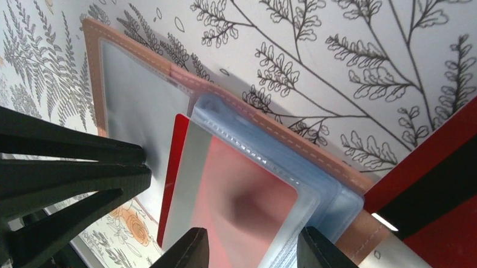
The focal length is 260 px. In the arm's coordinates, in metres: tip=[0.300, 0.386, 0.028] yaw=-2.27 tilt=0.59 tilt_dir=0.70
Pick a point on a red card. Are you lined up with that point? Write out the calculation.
Red card: pixel (180, 127)
Where the gripper would land: (260, 235)
Offset right in the picture ≈ -0.043 m
Offset up in the picture ≈ 0.036 m
Picture right, in the arm's axes = (cos(yaw), sin(yaw)) = (cos(-2.27), sin(-2.27)) = (-0.644, -0.765)
Picture up, in the arm's axes = (-sin(yaw), cos(yaw)) = (0.765, -0.644)
Move = offset right × picture right + offset up × picture up = -0.043 × (-0.644, -0.765) + 0.036 × (0.765, -0.644) = (0.055, 0.010) m
Goal = tip + move = (0.300, 0.386) + (0.055, 0.010) = (0.355, 0.396) m
Length of the move = √(0.055² + 0.010²) = 0.056 m
Lined up (within 0.02 m)? 0.056 ≥ 0.02, so no
